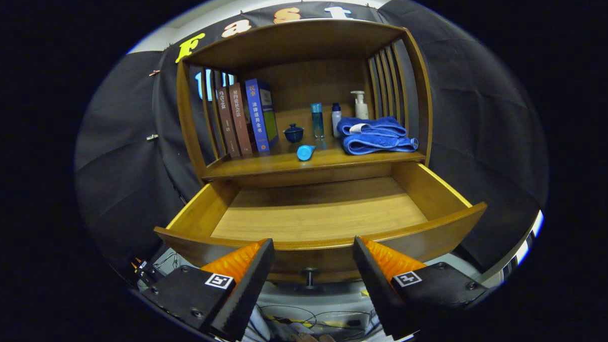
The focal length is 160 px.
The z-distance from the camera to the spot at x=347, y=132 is 35 centimeters.
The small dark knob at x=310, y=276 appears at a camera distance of 15 centimeters.
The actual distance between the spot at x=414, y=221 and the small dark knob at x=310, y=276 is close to 23 centimeters.
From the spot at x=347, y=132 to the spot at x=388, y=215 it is 22 centimeters.
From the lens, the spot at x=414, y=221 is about 25 centimeters away.
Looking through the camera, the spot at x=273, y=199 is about 41 centimeters away.
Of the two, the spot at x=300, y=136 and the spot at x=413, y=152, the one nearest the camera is the spot at x=413, y=152.
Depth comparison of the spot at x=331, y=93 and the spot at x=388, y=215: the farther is the spot at x=331, y=93.
